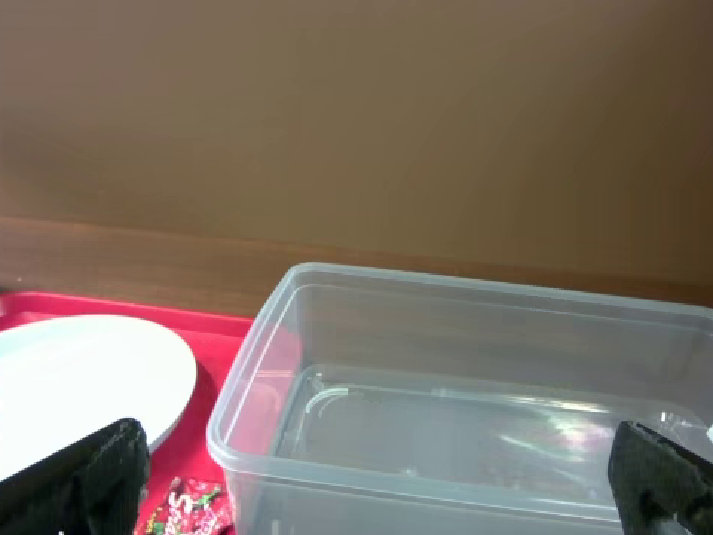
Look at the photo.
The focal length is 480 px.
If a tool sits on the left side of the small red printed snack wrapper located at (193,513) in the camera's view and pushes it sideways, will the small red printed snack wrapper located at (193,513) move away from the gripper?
No
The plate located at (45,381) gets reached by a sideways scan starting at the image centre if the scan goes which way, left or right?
Left
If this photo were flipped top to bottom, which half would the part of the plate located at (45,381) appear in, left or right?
Left
